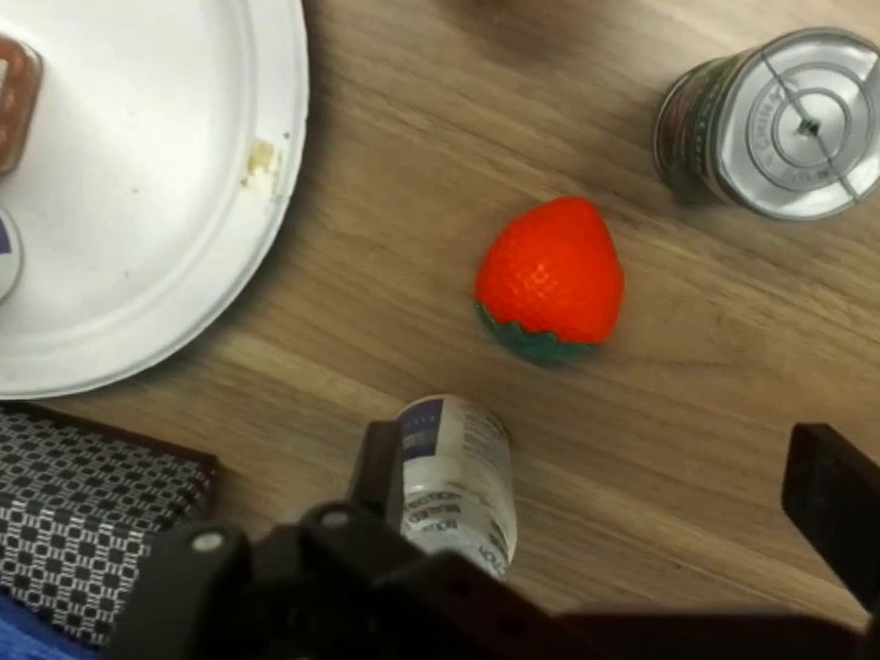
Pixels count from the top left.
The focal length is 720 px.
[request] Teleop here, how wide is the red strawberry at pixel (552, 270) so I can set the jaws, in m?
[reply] It's about 0.045 m across.
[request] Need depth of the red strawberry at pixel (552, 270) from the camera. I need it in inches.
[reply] I'd estimate 8.1 in.
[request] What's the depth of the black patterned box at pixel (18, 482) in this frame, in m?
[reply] 0.215 m from the camera.
